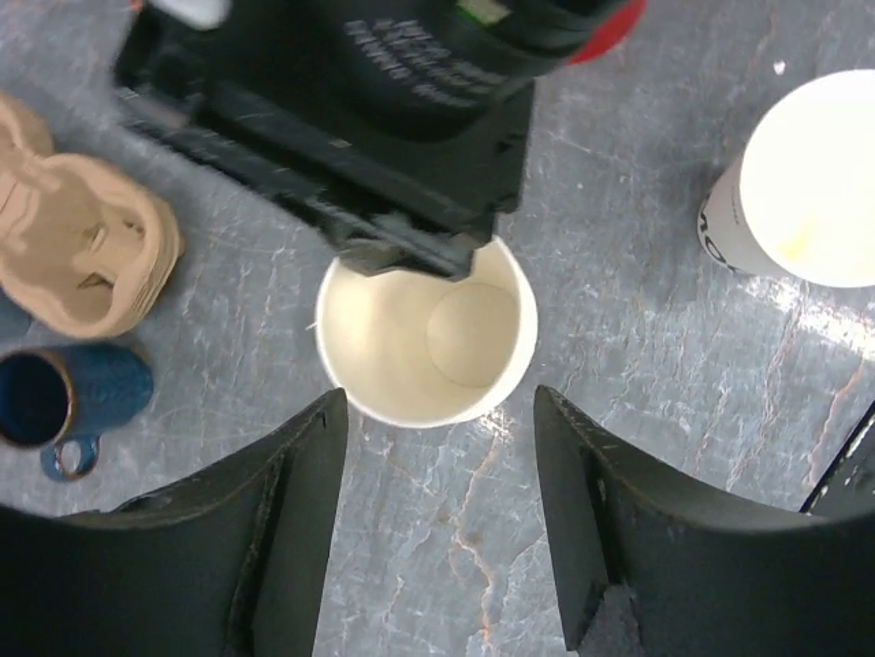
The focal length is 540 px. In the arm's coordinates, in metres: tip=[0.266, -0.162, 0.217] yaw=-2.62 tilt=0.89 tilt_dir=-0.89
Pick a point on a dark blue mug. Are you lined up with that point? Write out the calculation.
Dark blue mug: pixel (48, 400)
Where the gripper would land if lowered vertically: (504, 355)
Gap right in the picture ≈ -0.297 m
Gap up in the picture ≈ -0.030 m
Picture right, in the arm's axes = (cos(yaw), sin(yaw)) = (cos(-2.62), sin(-2.62)) = (-0.867, -0.498)
Picture up, in the arm's axes = (-sin(yaw), cos(yaw)) = (0.498, -0.867)
Move = gap right × picture right + gap up × picture up = -0.297 × (-0.867, -0.498) + (-0.030) × (0.498, -0.867) = (0.243, 0.174) m
New position = tip + move = (0.266, -0.162) + (0.243, 0.174) = (0.509, 0.012) m
Length of the move = √(0.243² + 0.174²) = 0.299 m
Lined up (within 0.02 m)? 0.299 ≥ 0.02, so no
